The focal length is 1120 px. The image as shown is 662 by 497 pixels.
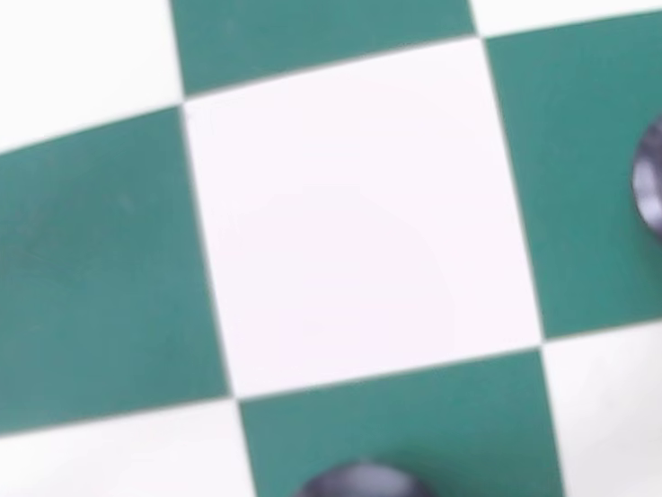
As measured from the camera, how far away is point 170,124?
0.14 metres

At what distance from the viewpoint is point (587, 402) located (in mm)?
126

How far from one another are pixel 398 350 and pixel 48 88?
0.06m

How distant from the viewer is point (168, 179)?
13.7 cm

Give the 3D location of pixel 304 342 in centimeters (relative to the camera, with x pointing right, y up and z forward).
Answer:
(-0.3, -1.1, 13.3)

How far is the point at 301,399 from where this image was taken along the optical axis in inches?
5.22

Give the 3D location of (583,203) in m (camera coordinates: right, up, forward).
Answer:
(0.029, 0.006, 0.128)

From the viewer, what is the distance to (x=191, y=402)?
13.5 centimetres

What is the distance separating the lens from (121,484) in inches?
5.36

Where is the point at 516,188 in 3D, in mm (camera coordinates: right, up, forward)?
(22, 7, 129)

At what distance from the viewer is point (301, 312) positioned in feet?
0.44

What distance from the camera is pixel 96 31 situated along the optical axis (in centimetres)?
14.0

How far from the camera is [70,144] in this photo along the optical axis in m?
0.14

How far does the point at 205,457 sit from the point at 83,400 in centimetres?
1.8
